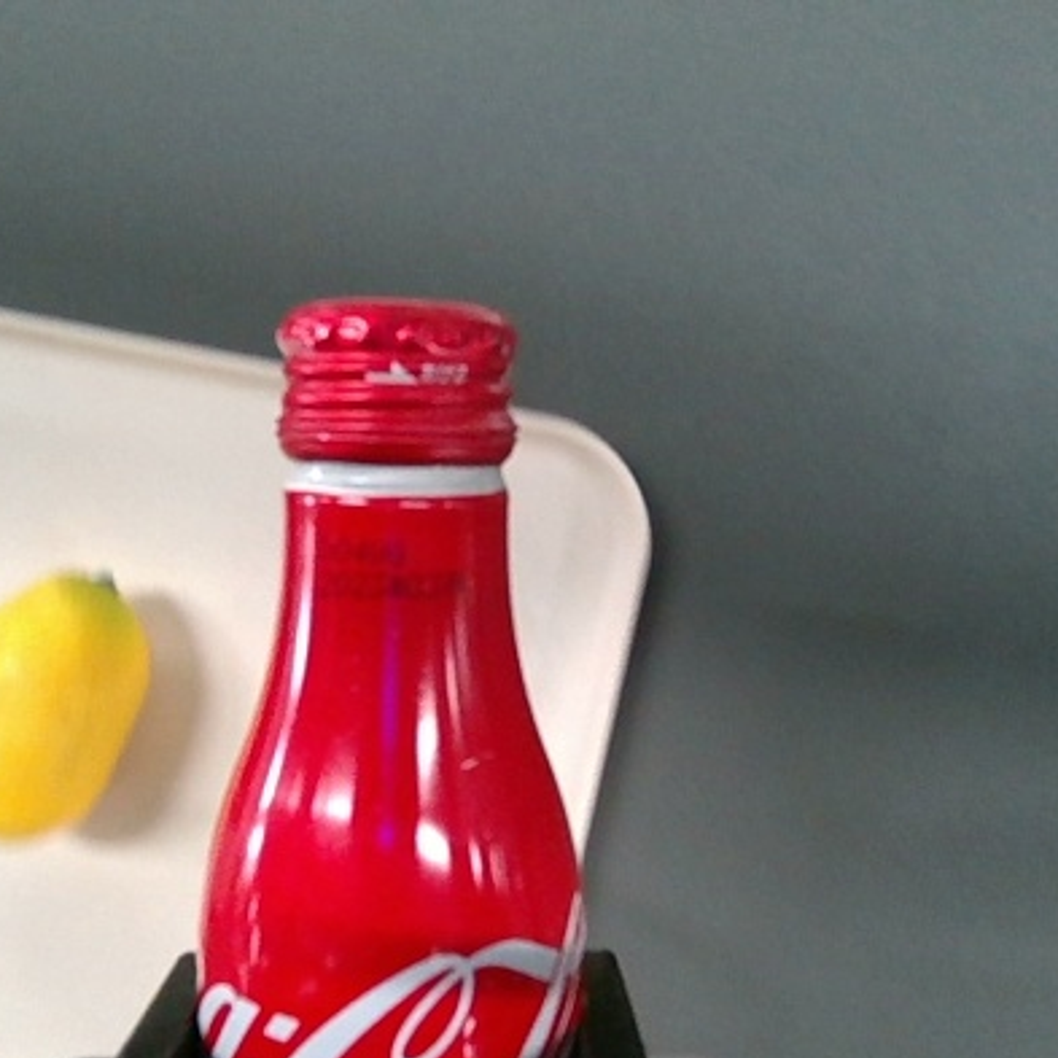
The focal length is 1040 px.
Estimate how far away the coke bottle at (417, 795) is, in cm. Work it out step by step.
True span ~ 3.9 cm
Opposite edges: (230, 795), (558, 795)
Span in pixels = 558 - 230 = 328 px
Depth = focal length * true span / span in pixels = 1040 * 3.9 / 328 = 12.4 cm
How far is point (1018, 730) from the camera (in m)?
0.31
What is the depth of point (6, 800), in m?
0.28
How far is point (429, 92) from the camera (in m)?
0.32
